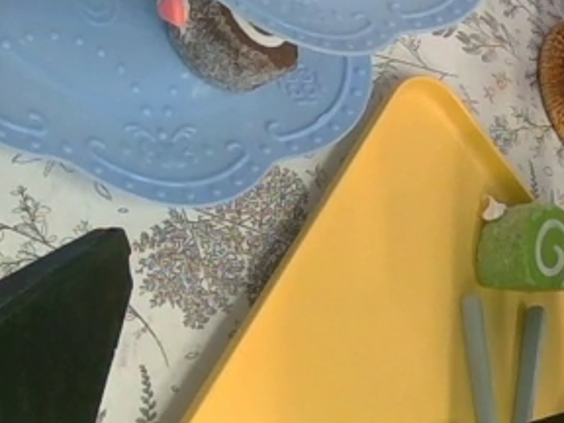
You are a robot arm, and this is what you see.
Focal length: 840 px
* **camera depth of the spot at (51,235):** 323 mm.
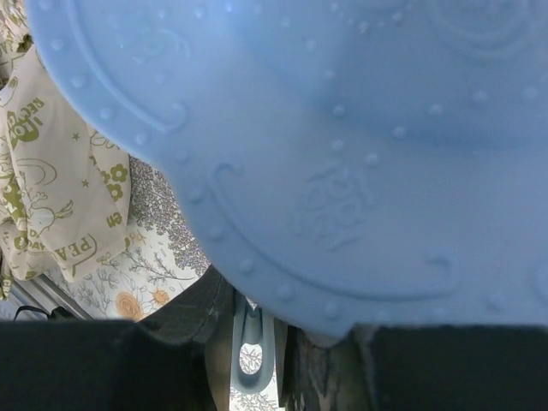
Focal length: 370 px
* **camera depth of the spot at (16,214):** 375 mm.
